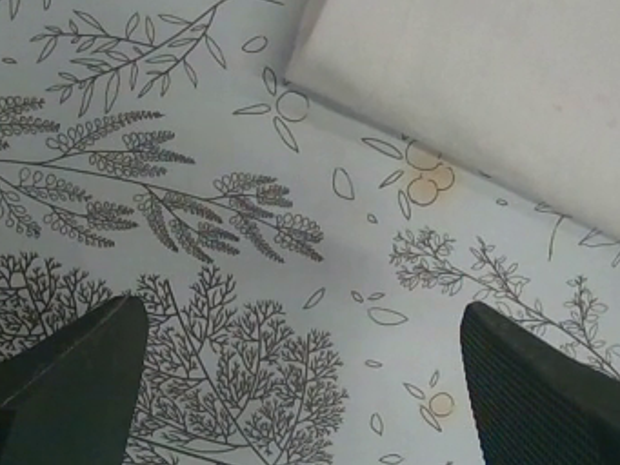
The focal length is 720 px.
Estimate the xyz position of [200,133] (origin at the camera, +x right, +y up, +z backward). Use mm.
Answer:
(-27, 25, -179)

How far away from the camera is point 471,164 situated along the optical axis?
18.7cm

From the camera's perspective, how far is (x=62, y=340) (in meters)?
0.116

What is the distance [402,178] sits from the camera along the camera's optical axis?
18.9 centimetres

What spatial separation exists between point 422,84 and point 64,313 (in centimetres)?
10.8

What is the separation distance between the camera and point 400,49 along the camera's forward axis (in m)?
0.177

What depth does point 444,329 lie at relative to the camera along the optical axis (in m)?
0.199

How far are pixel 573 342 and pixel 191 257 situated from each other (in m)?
0.112

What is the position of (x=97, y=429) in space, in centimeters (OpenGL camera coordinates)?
(-3.5, -3.3, -11.8)

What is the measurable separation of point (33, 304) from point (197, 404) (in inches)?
1.99

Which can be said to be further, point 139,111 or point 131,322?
point 139,111

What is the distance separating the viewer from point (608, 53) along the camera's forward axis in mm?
189

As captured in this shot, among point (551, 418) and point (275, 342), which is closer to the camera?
point (551, 418)

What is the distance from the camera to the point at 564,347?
0.206 meters

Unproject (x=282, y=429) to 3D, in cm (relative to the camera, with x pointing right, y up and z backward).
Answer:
(-0.8, -5.5, -19.8)

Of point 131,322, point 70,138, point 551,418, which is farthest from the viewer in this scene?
point 70,138

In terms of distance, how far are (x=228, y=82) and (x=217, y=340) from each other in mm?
68

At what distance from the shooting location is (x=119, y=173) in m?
0.178

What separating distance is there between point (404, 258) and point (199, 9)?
83 mm

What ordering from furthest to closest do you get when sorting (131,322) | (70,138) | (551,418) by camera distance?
1. (70,138)
2. (131,322)
3. (551,418)

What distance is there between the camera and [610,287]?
204 mm

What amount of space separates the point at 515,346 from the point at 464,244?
0.082 metres

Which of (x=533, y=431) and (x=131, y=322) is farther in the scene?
(x=131, y=322)
